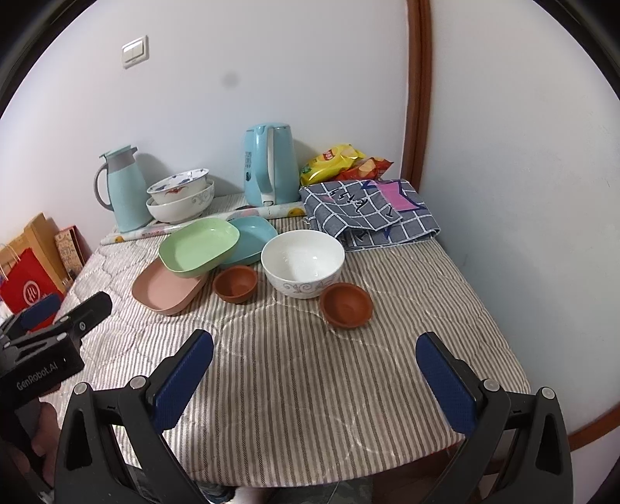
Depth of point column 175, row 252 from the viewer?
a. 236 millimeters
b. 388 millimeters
b

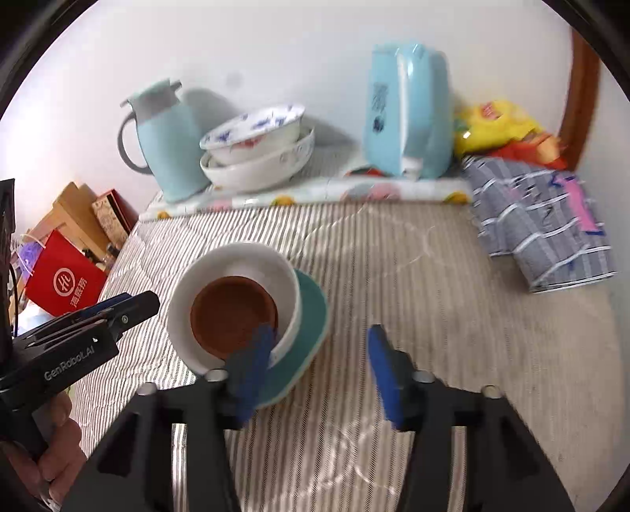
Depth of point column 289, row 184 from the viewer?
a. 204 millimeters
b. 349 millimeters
b

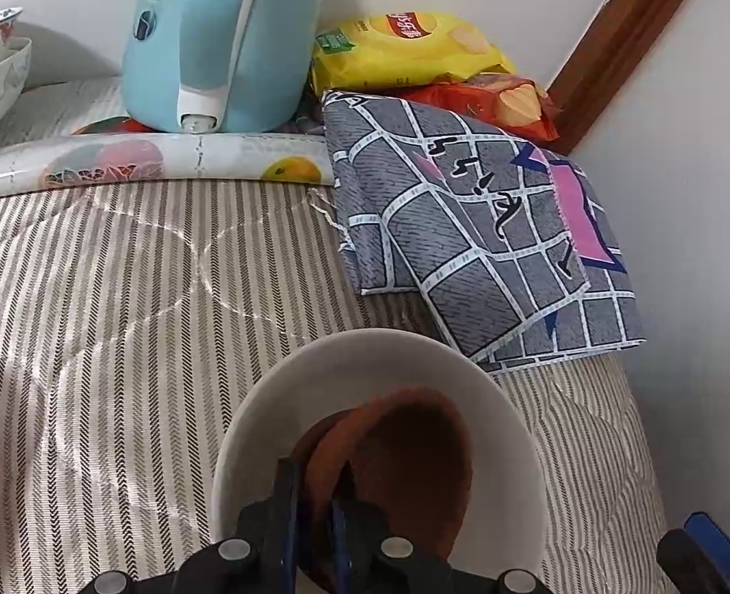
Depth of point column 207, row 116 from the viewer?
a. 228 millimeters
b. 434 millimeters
a

